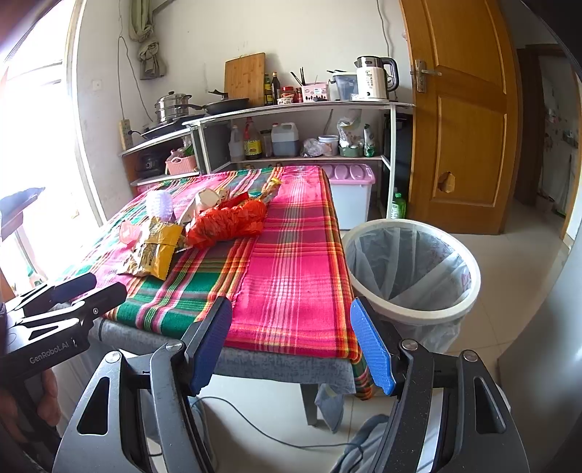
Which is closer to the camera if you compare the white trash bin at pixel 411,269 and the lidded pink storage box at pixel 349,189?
The white trash bin
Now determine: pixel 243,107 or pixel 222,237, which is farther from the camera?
Pixel 243,107
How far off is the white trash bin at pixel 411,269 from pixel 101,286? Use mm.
565 millimetres
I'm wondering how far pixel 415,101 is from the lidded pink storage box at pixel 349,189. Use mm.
592 millimetres
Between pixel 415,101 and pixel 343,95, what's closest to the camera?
Pixel 415,101
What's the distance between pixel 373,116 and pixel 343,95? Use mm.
300 millimetres
